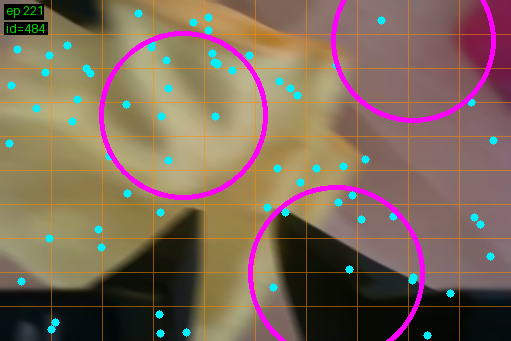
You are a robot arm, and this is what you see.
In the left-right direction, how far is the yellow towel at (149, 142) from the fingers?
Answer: Looks like 4.2 centimeters left.
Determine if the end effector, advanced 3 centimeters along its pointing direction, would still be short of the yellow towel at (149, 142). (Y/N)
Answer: Y
